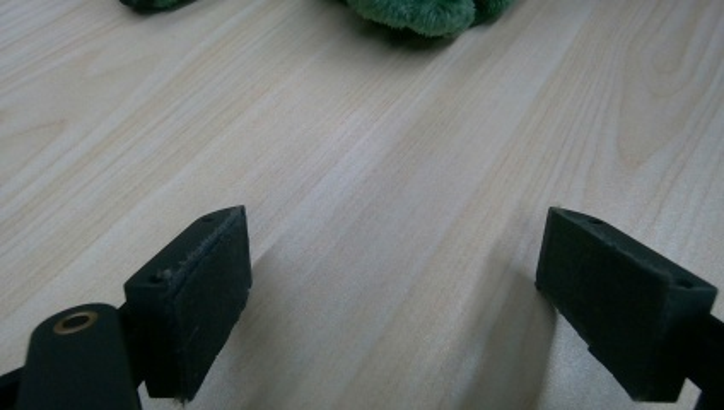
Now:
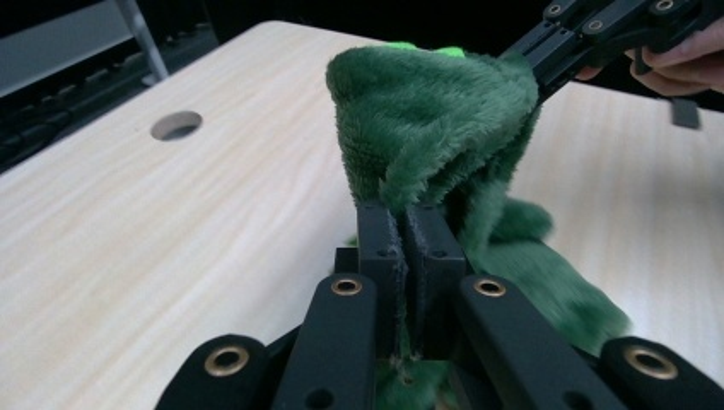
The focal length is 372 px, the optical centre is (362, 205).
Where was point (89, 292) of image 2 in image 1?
out of view
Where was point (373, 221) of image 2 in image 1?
on the gripper
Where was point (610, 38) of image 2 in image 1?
moved
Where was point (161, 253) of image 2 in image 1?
out of view
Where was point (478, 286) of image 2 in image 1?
on the gripper
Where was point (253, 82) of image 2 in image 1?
out of view
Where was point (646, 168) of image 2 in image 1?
out of view
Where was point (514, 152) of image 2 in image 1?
moved
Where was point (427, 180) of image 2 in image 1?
moved
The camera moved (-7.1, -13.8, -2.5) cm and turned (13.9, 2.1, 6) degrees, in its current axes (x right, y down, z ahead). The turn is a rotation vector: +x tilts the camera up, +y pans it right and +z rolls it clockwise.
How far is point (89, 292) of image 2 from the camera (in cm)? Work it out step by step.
Match in image 1: out of view, so can't triangulate
Depth ≈ 24.4 cm
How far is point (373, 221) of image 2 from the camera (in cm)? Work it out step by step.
Match in image 1: it moves with the camera, so can't triangulate
Depth ≈ 8.9 cm
